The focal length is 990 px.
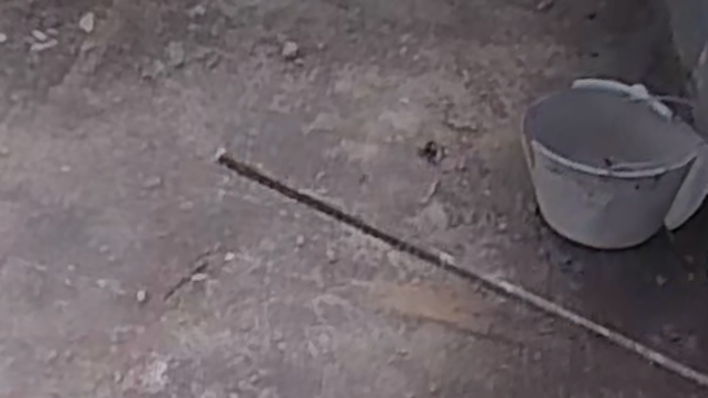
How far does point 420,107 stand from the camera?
1.83 meters

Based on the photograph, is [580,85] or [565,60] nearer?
[580,85]

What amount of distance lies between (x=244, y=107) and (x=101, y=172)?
290 millimetres

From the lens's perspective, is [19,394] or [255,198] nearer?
[19,394]

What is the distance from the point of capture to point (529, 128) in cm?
158.5

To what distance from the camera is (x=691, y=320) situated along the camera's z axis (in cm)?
153.9

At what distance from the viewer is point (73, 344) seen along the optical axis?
153.4 cm

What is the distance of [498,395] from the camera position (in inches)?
58.04

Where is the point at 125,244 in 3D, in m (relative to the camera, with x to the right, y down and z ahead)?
(-0.383, 0.076, 1.655)

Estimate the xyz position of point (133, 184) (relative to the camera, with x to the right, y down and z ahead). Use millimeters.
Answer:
(-387, -26, 1734)

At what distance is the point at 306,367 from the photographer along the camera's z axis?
1.51 m

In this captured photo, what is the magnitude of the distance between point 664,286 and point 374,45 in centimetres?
73.0

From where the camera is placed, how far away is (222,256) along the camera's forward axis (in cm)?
165.3

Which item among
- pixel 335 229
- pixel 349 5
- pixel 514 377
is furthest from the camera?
pixel 349 5

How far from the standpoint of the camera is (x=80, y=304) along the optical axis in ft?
5.20

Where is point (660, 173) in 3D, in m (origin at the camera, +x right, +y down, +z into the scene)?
(0.459, -0.038, 1.474)

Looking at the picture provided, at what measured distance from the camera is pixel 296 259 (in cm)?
163.2

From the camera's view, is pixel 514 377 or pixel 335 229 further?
pixel 335 229

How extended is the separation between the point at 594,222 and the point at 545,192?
0.10m

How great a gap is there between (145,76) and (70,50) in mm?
183

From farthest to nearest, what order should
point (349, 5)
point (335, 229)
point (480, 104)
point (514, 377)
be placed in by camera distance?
1. point (349, 5)
2. point (480, 104)
3. point (335, 229)
4. point (514, 377)

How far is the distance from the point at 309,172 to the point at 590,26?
2.054ft

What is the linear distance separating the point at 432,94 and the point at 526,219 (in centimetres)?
33.4
